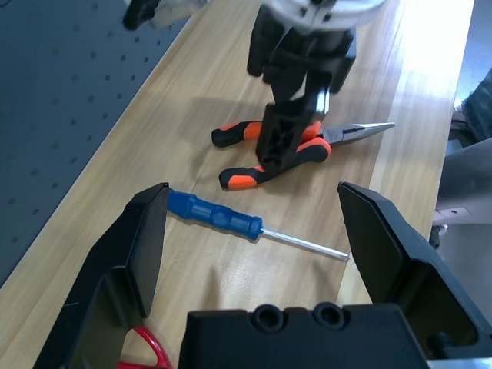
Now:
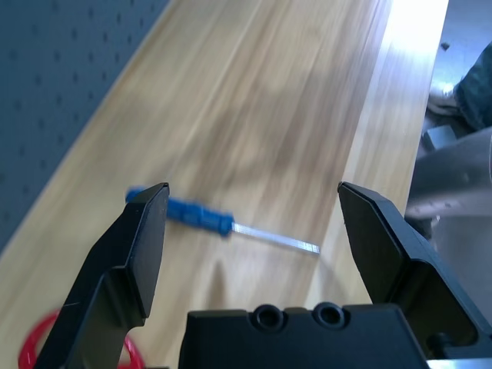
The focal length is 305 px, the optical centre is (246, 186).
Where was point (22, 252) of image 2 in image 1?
[50, 248]
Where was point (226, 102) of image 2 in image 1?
[253, 107]
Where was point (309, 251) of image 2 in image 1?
[338, 256]
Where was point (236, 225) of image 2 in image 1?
[264, 229]
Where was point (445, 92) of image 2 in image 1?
[454, 107]
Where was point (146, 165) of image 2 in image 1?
[174, 166]
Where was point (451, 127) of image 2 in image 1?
[459, 141]
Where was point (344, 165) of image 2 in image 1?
[371, 172]
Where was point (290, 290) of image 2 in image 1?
[319, 293]
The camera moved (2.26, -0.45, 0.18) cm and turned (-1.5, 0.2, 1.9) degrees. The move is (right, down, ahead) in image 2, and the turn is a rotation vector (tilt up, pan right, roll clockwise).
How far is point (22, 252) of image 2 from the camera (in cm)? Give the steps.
Same point in image 1: (50, 248)
Lens distortion: small
Without the rotation = (50, 248) rotated by (1.5, -0.2, -1.9) degrees = (52, 246)
Shift in x = 52 − 22 = 30 px
Pixels from centre = 52 − 246 = -194 px
Depth = (focal length × move right − pixels from centre × move ahead) ÷ shift = (305 × 2.26 − (-194) × 0.18) ÷ 30 = (689.3 − (-34.92)) ÷ 30 = 724.22 ÷ 30 = 24.1 cm
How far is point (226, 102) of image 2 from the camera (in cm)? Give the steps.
Same point in image 1: (253, 107)
Lens distortion: small
Without the rotation = (253, 107) rotated by (1.5, -0.2, -1.9) degrees = (249, 98)
Shift in x = 249 − 226 = 23 px
Pixels from centre = 249 − 246 = 3 px
Depth = (focal length × move right − pixels from centre × move ahead) ÷ shift = (305 × 2.26 − 3 × 0.18) ÷ 23 = (689.3 − 0.54) ÷ 23 = 688.76 ÷ 23 = 29.9 cm
